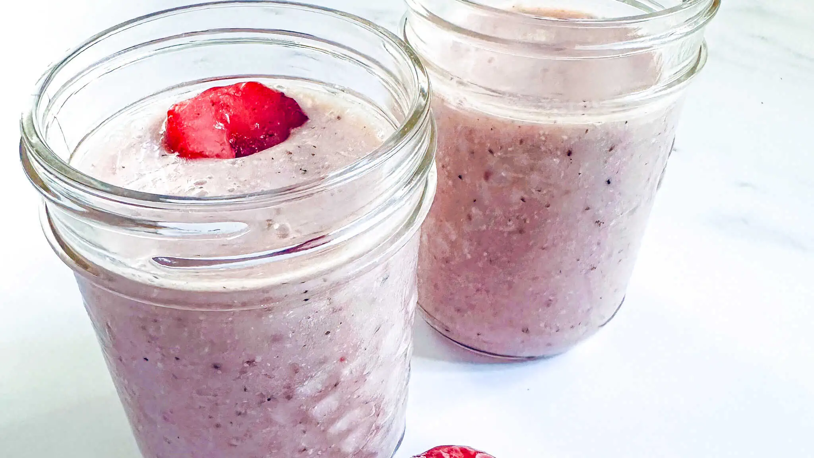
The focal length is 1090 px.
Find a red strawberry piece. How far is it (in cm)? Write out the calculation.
Pixel: (231, 122)
Endpoints: (164, 132), (301, 109)
Span in the image = sqrt((301 - 164)^2 + (132 - 109)^2) = 139 px
Actual span ≈ 2.6 cm
Distance from the camera = focal length * actual span / span in the image = 1090 * 2.6 / 139 = 20.4 cm
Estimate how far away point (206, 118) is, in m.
0.20
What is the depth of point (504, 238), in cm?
23.0
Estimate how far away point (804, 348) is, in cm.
26.3
